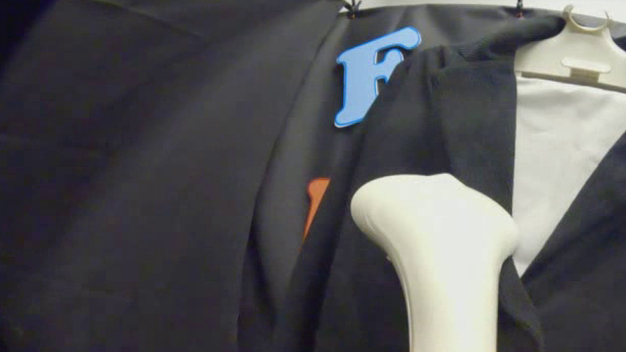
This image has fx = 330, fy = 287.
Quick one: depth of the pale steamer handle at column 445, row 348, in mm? 89 millimetres
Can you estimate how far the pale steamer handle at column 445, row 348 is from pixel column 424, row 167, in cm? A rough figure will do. 18 centimetres
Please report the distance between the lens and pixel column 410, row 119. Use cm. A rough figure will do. 28 centimetres
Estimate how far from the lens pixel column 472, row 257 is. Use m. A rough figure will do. 0.11 metres
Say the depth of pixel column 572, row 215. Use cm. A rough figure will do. 17 centimetres
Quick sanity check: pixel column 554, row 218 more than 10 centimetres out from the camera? yes
